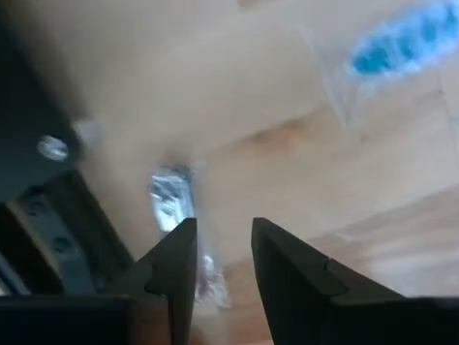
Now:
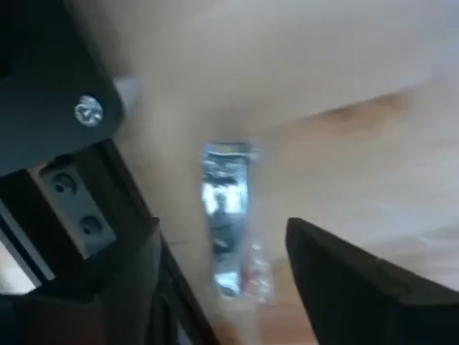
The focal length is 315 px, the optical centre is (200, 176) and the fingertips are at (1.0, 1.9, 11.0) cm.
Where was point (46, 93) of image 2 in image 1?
[18, 137]
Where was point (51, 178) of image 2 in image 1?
[26, 208]
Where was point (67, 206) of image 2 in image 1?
[39, 230]
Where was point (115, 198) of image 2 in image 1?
[81, 219]
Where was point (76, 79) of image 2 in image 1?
[39, 123]
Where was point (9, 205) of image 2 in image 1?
out of view
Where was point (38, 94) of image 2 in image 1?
[10, 138]
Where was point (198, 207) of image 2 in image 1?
[153, 222]
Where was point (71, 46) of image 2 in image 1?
[36, 99]
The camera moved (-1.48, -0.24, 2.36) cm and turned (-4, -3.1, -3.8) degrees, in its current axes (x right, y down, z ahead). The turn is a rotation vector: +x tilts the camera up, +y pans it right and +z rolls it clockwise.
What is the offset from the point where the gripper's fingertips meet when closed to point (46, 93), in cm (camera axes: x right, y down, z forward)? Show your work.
Same point in image 1: (18, 137)
Lens distortion: small, but the point shifts too little to triangulate reliably
Depth by eye: about 10.7 cm
Right of the camera = (x - centre x) * depth / focal length = (46 - 200) * 10.7 / 315 = -5.2 cm
Down from the camera = (y - centre y) * depth / focal length = (93 - 176) * 10.7 / 315 = -2.8 cm
From the fingertips = (right, down, depth) - fingertips = (-5.2, -2.8, 10.7) - (1.0, 1.9, 11.0) = (-6.2, -4.7, -0.3) cm
If I closed now, would that point be between the fingertips? no
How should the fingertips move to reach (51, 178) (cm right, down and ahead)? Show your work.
Same point in image 1: (26, 208)
Lens distortion: small
Corrected for the turn = (26, 208) rotated by (4, 3.1, 3.8) degrees = (47, 175)
Shift in x = 47 - 51 = -4 px, too small to triangulate
Depth by eye: about 12.8 cm
Right of the camera = (x - centre x) * depth / focal length = (51 - 200) * 12.8 / 315 = -6.1 cm
Down from the camera = (y - centre y) * depth / focal length = (178 - 176) * 12.8 / 315 = 0.1 cm
From the fingertips = (right, down, depth) - fingertips = (-6.1, 0.1, 12.8) - (1.0, 1.9, 11.0) = (-7.1, -1.8, 1.8) cm
If I closed now, would that point be between the fingertips? no
